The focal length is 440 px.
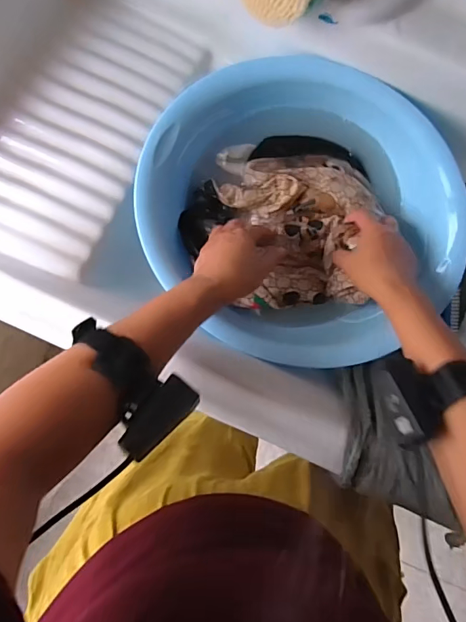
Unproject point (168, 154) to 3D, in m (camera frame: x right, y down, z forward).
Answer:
(-0.078, -0.189, 0.521)

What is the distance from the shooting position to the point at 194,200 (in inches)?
22.75

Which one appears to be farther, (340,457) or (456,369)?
(340,457)

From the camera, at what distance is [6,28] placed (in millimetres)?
482

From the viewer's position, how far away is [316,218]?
575 mm

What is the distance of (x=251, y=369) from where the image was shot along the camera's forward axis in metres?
0.48

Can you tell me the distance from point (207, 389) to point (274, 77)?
37.4 cm

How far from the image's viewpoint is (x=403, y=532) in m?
0.96

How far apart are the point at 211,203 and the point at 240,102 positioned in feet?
0.44

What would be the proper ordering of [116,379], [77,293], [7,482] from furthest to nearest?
[77,293], [116,379], [7,482]

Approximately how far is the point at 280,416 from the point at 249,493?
84 millimetres

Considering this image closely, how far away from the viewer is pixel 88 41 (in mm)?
541

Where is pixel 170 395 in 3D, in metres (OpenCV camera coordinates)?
(-0.051, 0.068, 0.373)

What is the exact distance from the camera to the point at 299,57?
19.52 inches

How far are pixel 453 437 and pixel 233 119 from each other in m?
0.43

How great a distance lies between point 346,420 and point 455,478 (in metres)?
0.13

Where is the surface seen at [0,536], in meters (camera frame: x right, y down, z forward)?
(-0.145, 0.139, 0.298)

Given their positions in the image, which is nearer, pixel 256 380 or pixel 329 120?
pixel 256 380

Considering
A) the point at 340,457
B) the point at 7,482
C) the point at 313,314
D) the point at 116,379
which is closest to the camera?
the point at 7,482

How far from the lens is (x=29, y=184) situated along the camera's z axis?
1.768 ft

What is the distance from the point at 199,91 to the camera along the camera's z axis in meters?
0.50

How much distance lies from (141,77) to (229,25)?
0.14 meters

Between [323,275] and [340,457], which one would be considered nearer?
[340,457]
